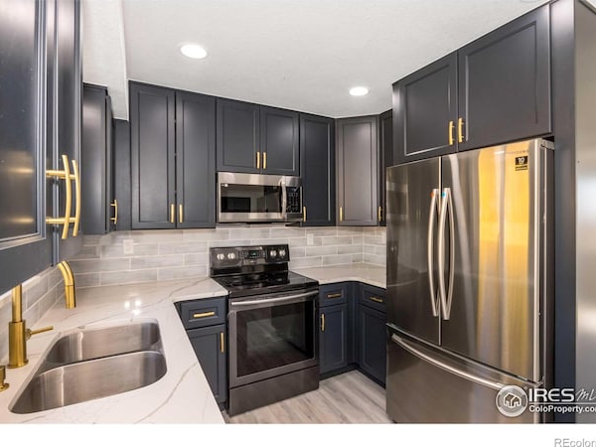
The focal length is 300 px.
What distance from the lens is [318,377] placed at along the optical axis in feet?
8.28

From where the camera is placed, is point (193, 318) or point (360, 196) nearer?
point (193, 318)

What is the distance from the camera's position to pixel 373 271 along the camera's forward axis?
9.83ft

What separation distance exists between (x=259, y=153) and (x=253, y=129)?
0.68ft

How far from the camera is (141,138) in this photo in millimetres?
2232

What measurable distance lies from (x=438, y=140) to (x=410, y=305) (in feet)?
3.35

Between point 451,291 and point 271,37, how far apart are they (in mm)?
1662

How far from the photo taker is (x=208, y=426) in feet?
2.37

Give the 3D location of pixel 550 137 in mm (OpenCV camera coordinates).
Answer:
(1135, -386, 1349)

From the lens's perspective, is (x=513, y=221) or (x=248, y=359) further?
(x=248, y=359)

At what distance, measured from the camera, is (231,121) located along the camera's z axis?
252 centimetres

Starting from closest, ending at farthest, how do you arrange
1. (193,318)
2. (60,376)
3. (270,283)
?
1. (60,376)
2. (193,318)
3. (270,283)

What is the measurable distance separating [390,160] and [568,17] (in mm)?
1551

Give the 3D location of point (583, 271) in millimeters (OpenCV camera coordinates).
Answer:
(1223, 206, 1286)

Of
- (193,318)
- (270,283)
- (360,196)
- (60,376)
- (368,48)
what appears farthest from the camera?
(360,196)

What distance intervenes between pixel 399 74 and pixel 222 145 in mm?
1436

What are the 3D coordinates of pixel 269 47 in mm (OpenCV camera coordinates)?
(-161, -1007, 1726)

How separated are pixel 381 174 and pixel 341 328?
4.78 feet

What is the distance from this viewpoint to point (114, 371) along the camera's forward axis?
4.22 feet

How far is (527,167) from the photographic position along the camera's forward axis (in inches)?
51.6

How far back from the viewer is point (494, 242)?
1.42 m

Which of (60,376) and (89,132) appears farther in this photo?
(89,132)

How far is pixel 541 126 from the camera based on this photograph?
53.3 inches
